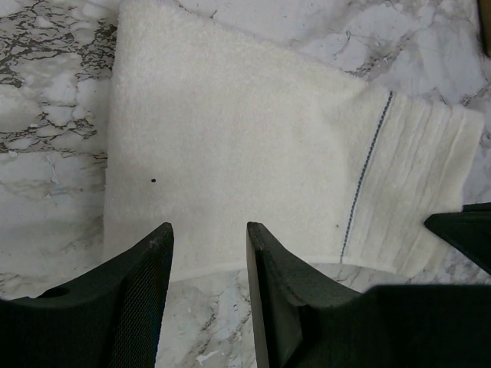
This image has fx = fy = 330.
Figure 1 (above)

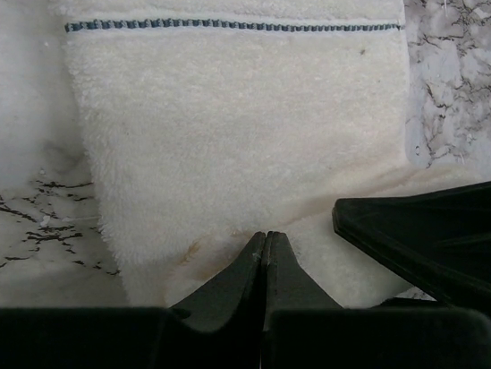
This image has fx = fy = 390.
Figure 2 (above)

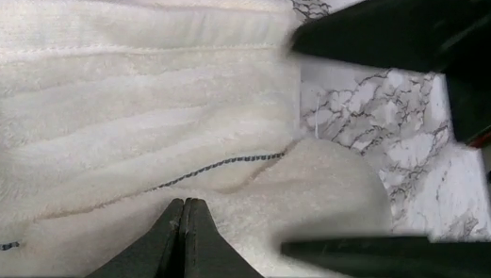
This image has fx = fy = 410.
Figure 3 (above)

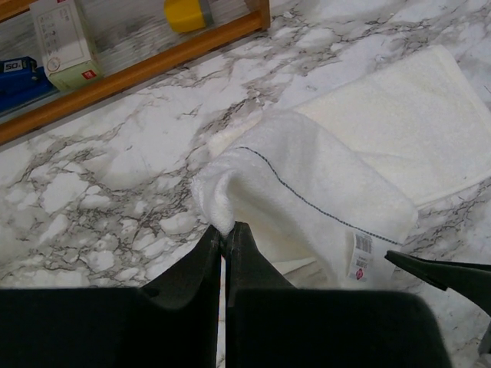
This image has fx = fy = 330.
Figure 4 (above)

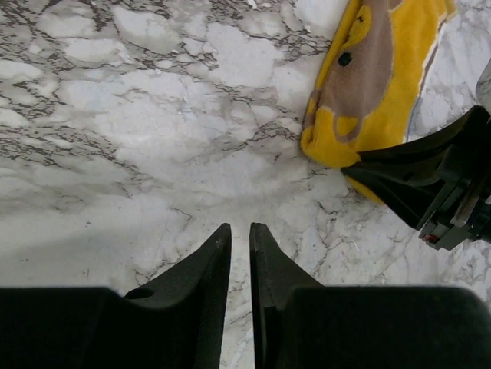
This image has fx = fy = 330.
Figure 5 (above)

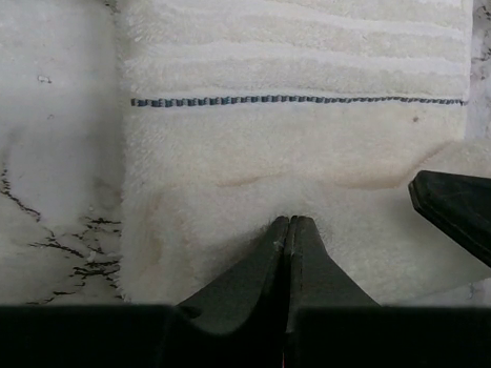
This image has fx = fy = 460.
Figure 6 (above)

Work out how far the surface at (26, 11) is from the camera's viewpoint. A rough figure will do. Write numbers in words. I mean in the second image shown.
twelve centimetres

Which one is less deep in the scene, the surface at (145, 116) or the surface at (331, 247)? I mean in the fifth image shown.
the surface at (145, 116)

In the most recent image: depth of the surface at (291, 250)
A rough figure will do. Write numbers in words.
eleven centimetres

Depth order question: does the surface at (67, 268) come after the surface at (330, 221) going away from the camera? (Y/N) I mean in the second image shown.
N

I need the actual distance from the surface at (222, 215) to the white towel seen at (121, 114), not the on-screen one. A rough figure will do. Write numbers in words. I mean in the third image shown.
five centimetres

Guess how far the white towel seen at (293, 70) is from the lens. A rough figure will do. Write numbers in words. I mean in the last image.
fifteen centimetres

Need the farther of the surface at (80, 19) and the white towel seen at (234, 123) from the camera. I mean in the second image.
the white towel seen at (234, 123)

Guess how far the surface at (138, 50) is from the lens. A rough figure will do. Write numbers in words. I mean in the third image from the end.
forty-one centimetres

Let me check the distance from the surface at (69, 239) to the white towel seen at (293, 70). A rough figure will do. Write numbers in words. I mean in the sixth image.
nine centimetres

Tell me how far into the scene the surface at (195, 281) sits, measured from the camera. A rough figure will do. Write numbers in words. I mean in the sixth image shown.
thirteen centimetres

